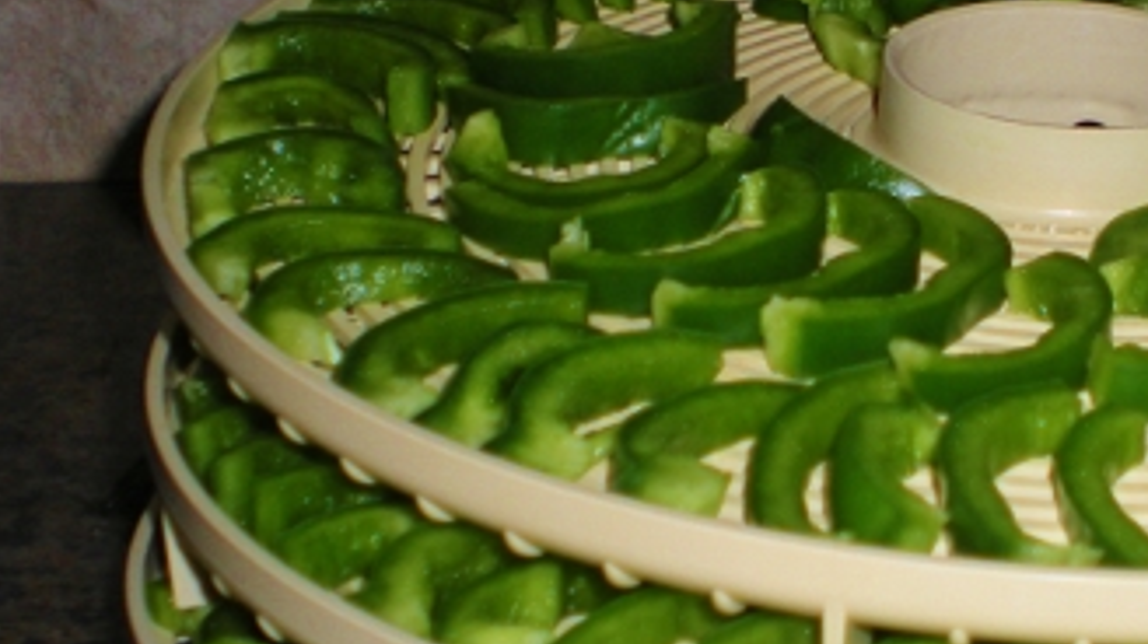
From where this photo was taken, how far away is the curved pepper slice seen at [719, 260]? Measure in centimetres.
60cm
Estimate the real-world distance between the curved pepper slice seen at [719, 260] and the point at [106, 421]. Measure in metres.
0.30m
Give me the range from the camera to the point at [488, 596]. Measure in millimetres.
553mm
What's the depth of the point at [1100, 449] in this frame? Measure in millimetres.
567mm
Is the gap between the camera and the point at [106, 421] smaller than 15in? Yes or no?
No
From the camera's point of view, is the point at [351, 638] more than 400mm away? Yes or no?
Yes
